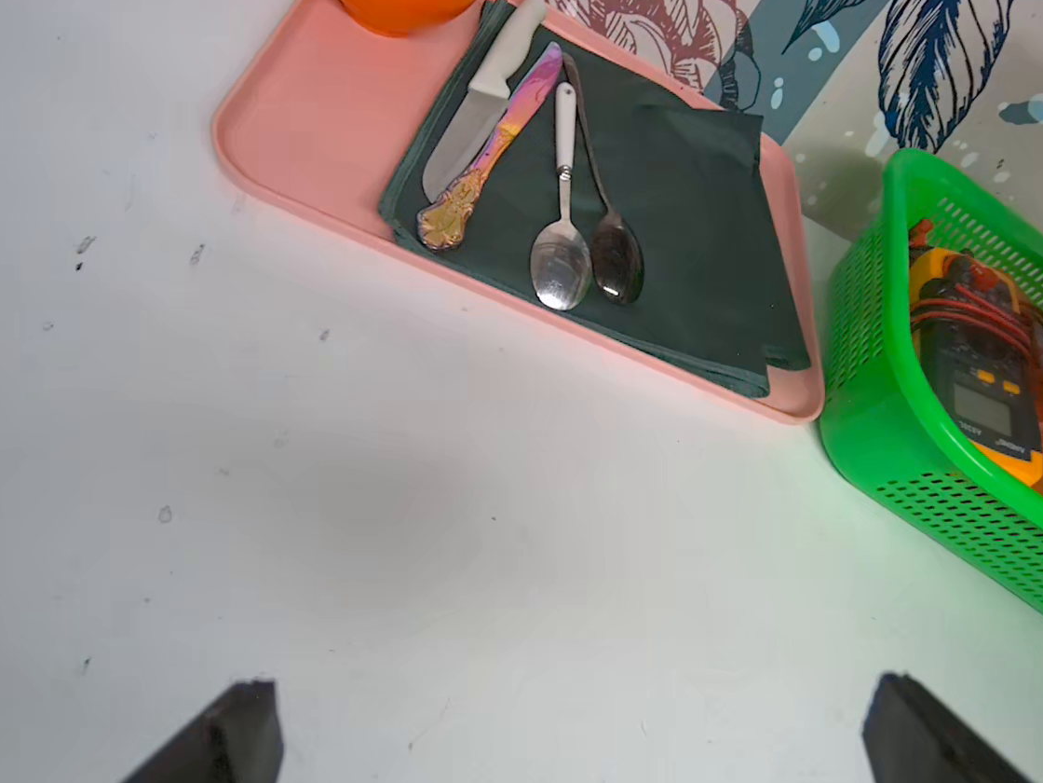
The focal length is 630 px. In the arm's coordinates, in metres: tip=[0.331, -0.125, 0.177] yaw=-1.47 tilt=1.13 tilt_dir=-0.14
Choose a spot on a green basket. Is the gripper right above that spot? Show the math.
Green basket: pixel (900, 449)
Where the gripper would land: (357, 763)
Gap right in the picture ~ 0.259 m
Gap up in the picture ~ 0.144 m
Picture right, in the arm's axes = (cos(yaw), sin(yaw)) = (cos(-1.47), sin(-1.47)) = (0.101, -0.995)
Picture up, in the arm's axes = (-sin(yaw), cos(yaw)) = (0.995, 0.101)
Move = gap right * picture right + gap up * picture up = 0.259 * (0.101, -0.995) + 0.144 * (0.995, 0.101) = (0.169, -0.243) m
Goal = tip + move = (0.331, -0.125) + (0.169, -0.243) = (0.500, -0.368) m
Length of the move = sqrt(0.169**2 + (-0.243)**2) = 0.296 m
Lined up (within 0.02 m)? 0.296 >= 0.02, so no
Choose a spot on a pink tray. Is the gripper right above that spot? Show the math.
Pink tray: pixel (322, 112)
Where the gripper would land: (357, 763)
Gap right in the picture ~ -0.076 m
Gap up in the picture ~ 0.283 m
Picture right, in the arm's axes = (cos(yaw), sin(yaw)) = (cos(-1.47), sin(-1.47)) = (0.101, -0.995)
Picture up, in the arm's axes = (-sin(yaw), cos(yaw)) = (0.995, 0.101)
Move = gap right * picture right + gap up * picture up = -0.076 * (0.101, -0.995) + 0.283 * (0.995, 0.101) = (0.274, 0.104) m
Goal = tip + move = (0.331, -0.125) + (0.274, 0.104) = (0.605, -0.021) m
Length of the move = sqrt(0.274**2 + 0.104**2) = 0.293 m
Lined up (within 0.02 m)? 0.293 >= 0.02, so no
